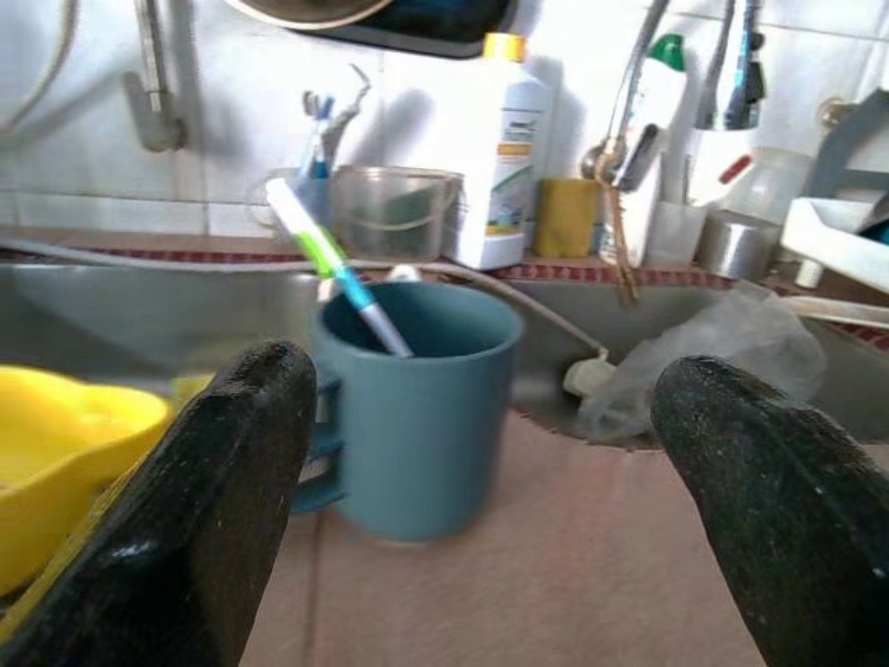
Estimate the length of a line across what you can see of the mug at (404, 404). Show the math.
Real size ≈ 11.3 cm
Opposite edges: (379, 536), (428, 283)
Size in the image = √((428 - 379)² + (536 - 283)²) = 258 px
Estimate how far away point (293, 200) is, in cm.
23.7
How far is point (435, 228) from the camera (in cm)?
56.3
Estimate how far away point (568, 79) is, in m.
0.623
